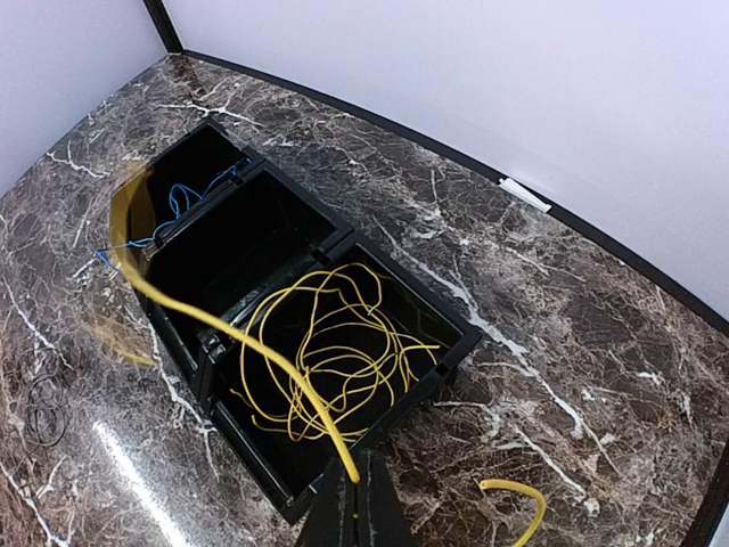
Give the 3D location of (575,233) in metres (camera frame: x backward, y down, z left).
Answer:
(-0.350, -0.042, -0.224)

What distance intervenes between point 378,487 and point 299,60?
0.582 meters

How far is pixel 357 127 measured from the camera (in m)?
0.464

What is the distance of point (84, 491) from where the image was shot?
0.279m

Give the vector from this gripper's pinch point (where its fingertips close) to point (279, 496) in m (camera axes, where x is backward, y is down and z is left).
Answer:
(-0.140, 0.099, 0.051)

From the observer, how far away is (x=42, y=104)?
581 millimetres

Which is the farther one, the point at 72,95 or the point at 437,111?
the point at 72,95

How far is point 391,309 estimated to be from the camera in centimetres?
31.5

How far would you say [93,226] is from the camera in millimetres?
456

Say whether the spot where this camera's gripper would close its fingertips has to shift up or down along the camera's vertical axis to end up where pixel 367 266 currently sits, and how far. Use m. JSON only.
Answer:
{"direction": "up", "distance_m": 0.058}

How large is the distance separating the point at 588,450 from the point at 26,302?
667 millimetres

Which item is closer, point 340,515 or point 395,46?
point 340,515

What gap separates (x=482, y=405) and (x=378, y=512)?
0.247m

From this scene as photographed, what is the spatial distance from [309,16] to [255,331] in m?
0.409

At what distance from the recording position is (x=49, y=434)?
0.312 metres

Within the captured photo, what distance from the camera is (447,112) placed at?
1.350ft

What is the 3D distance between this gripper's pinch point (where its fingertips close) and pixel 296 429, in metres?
0.215

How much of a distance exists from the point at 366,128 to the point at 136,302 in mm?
340

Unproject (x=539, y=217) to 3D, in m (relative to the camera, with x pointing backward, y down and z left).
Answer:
(-0.365, -0.058, -0.189)

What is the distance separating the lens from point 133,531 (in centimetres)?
25.9

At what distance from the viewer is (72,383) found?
34.0 cm

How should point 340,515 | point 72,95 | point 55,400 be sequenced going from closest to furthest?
point 340,515 < point 55,400 < point 72,95

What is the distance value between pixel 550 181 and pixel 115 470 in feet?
1.726

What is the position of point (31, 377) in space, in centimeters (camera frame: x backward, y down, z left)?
(-34.9, 12.5, 39.0)

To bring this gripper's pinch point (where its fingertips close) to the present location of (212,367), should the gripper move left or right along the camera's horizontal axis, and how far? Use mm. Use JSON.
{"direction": "left", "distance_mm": 97}

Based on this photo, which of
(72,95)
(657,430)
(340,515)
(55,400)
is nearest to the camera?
(340,515)

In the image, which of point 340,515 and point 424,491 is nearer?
point 340,515
